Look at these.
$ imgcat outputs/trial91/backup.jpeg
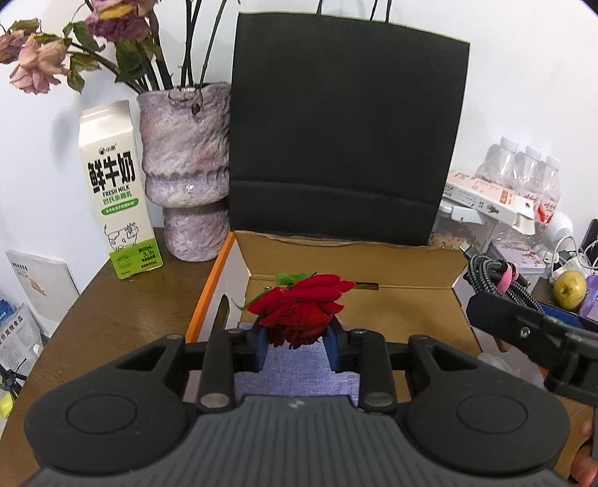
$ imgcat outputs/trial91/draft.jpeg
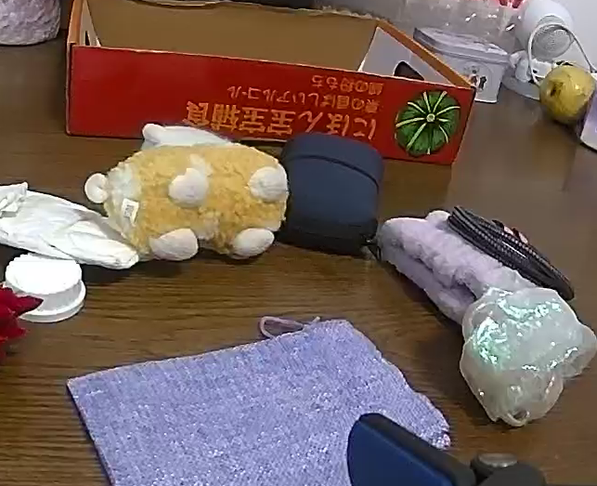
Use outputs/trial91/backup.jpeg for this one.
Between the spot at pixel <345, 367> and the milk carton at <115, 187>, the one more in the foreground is the spot at pixel <345, 367>.
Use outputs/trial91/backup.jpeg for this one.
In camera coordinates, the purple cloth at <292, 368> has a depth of twenty-five centimetres.
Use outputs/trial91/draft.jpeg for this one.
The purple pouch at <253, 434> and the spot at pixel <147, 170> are fourteen centimetres apart.
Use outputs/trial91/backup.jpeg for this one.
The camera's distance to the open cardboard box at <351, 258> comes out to thirty-four centimetres.
